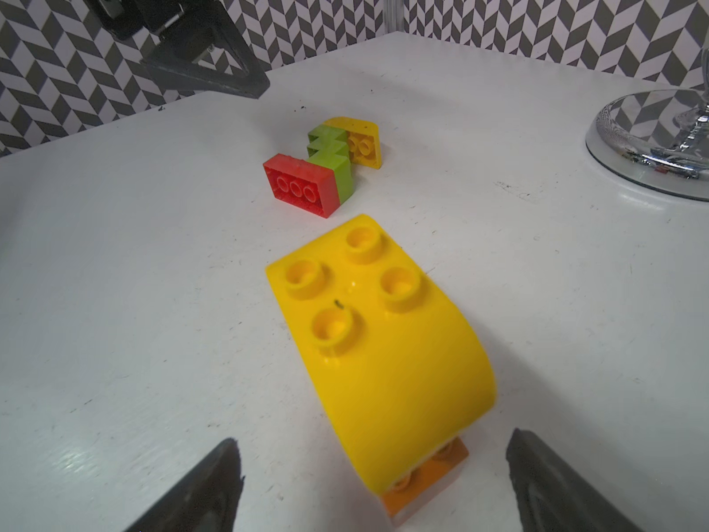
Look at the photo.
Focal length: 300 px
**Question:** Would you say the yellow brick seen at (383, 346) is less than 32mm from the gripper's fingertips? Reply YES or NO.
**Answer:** NO

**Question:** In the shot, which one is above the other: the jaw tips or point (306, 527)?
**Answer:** the jaw tips

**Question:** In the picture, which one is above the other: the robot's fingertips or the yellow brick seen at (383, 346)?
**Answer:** the yellow brick seen at (383, 346)

